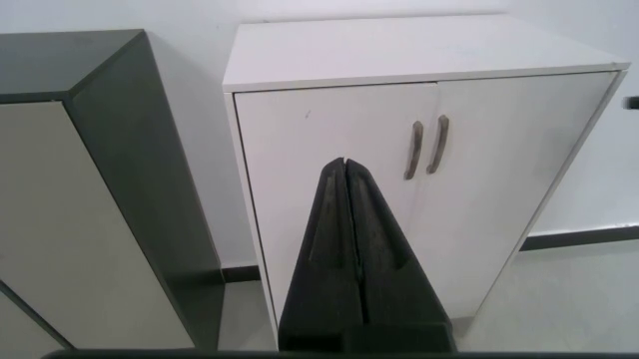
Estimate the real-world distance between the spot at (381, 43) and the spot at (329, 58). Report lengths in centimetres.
9.6 cm
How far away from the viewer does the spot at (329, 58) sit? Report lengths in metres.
0.395 m
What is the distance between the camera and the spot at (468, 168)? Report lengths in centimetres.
45.2 cm
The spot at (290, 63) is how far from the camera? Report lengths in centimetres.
37.9 cm
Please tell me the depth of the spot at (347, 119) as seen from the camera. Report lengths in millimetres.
376 mm
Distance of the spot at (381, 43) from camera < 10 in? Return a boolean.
false
